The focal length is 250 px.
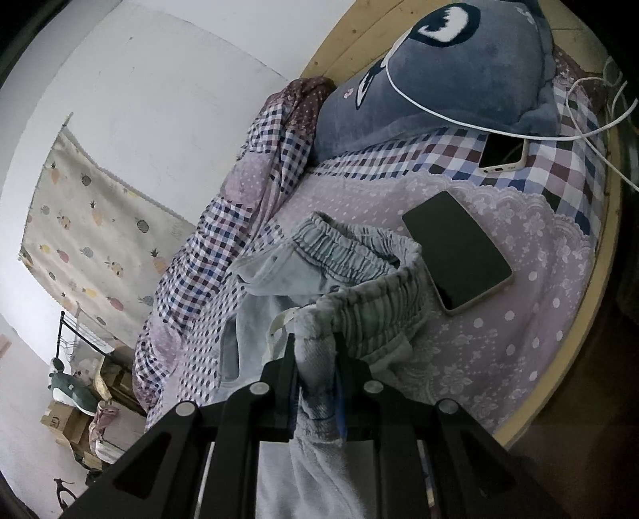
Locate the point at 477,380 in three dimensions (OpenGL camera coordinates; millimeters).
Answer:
(130, -83, -156)

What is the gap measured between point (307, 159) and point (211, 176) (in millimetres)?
619

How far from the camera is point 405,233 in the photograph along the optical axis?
307 millimetres

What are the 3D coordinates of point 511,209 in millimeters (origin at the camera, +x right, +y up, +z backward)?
(209, 73, -195)

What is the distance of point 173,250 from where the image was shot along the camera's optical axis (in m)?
1.368

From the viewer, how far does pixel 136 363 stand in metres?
1.041

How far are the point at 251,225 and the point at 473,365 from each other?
0.961 metres

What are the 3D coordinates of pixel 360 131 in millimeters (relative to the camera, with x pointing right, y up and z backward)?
(120, 388, -570)

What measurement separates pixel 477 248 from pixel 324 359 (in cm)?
20.2

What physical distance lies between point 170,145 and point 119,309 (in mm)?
1155

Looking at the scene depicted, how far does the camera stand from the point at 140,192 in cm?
118.5

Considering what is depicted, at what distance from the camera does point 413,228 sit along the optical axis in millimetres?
290

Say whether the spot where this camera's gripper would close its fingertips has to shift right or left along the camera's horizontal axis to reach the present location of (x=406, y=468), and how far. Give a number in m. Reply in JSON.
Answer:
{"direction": "right", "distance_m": 0.021}

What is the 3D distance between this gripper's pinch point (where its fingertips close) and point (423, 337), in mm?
130

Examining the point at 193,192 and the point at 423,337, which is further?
the point at 193,192

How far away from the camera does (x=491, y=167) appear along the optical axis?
234 millimetres

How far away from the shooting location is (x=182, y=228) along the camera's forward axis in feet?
4.418

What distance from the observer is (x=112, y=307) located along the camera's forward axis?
1313 millimetres

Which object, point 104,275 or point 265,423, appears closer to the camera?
point 265,423

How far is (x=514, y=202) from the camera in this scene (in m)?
0.193

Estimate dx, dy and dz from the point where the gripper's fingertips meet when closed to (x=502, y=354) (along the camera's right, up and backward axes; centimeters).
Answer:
(15.0, -2.6, -2.2)

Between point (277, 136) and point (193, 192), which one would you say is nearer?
point (277, 136)

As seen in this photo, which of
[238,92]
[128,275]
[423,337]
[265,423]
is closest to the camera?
[265,423]

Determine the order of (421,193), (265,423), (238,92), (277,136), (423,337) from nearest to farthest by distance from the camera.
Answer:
(265,423)
(423,337)
(421,193)
(277,136)
(238,92)

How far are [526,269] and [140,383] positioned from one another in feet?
5.116

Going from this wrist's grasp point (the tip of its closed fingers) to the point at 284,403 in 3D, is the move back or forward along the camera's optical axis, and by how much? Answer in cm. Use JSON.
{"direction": "back", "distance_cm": 5.5}

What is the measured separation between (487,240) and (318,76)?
1095 mm
